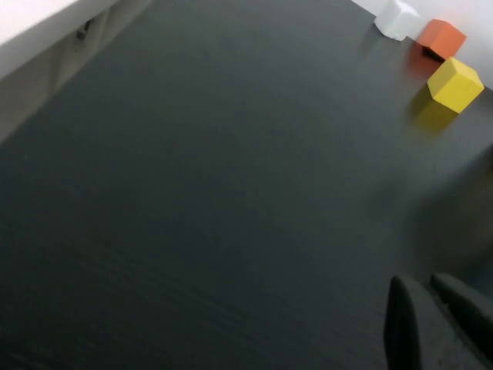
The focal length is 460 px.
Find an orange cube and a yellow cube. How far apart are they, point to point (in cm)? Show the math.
Orange cube: at (441, 37), depth ≈ 59.8 cm
Yellow cube: at (454, 84), depth ≈ 48.4 cm
Difference in the image plane ≈ 9.3 cm
Depth difference = 59.8 − 48.4 = 11.4 cm
Straight-line distance = √(difference in the image plane² + depth difference²) = √(9.3² + 11.4²) = 14.7 cm
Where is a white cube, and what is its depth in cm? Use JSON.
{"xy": [398, 18], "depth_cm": 55.3}
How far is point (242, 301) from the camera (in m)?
0.20
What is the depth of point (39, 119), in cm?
21.2
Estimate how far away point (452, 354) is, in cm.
7.7
